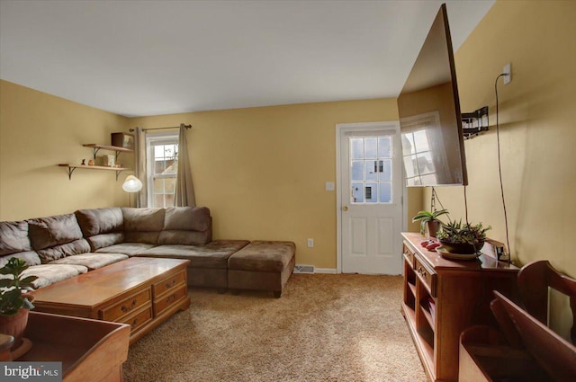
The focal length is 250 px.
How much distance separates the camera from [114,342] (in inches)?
40.2

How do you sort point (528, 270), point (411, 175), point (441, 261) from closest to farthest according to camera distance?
point (528, 270)
point (441, 261)
point (411, 175)

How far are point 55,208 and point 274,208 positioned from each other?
2771 millimetres

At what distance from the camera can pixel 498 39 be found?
63.8 inches

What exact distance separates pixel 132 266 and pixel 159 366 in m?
1.08

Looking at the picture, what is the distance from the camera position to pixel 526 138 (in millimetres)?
1358

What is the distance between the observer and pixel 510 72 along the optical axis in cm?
148

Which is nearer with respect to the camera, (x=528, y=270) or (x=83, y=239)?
(x=528, y=270)

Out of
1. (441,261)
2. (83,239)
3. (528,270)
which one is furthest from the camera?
(83,239)

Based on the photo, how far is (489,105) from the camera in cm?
170

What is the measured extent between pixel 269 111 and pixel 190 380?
125 inches

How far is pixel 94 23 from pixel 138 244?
259 cm

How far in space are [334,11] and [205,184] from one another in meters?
2.92

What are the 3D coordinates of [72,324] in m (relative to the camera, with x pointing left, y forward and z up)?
(1.00, 1.16, -0.62)

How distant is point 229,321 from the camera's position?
230cm

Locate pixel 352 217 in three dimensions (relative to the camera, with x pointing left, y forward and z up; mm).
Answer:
(-889, 3453, -361)

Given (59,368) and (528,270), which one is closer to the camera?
(59,368)

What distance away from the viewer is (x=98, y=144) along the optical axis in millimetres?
3695

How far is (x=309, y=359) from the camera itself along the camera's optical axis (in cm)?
178

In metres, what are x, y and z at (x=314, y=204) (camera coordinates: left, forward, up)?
(-0.38, 3.54, -0.19)

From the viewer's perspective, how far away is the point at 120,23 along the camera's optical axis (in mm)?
1831

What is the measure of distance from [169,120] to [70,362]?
11.9 ft

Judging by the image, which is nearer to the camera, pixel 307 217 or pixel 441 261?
pixel 441 261
